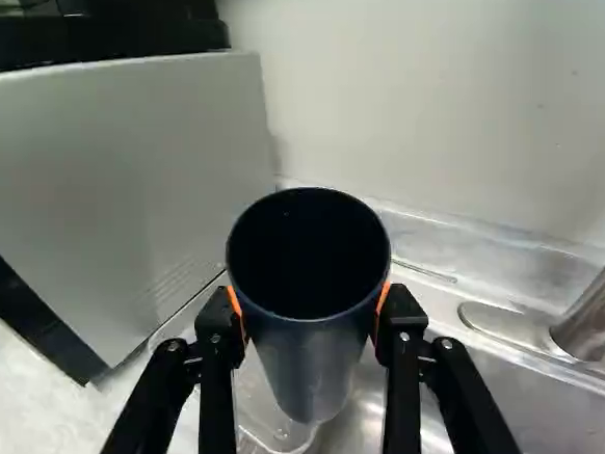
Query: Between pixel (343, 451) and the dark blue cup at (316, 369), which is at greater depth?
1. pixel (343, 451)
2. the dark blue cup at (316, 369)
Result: 1. pixel (343, 451)
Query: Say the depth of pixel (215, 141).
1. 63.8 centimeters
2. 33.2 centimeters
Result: 2. 33.2 centimeters
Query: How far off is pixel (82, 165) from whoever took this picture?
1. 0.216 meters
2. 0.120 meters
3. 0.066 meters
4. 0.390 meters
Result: 1. 0.216 meters
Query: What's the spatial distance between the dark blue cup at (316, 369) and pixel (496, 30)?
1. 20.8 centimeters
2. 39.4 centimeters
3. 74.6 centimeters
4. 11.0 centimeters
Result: 2. 39.4 centimeters
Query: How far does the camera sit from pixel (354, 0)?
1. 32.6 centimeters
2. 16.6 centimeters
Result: 1. 32.6 centimeters
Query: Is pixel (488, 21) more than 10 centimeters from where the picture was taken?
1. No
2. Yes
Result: 2. Yes
